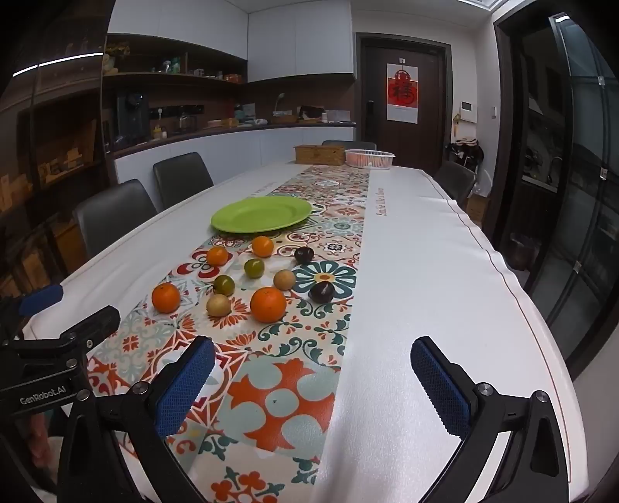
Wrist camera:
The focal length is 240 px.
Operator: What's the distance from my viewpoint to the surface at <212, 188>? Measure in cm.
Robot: Close to 82.2 cm.
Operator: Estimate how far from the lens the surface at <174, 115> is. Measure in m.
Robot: The camera is 1.366 m from the surface at <174, 115>.
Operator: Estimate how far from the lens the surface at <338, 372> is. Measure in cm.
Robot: Its depth is about 20.3 cm.
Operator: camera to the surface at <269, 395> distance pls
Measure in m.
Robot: Estimated at 0.181 m.
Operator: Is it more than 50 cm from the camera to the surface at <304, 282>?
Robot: no
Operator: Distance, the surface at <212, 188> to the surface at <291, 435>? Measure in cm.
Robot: roughly 87.8 cm
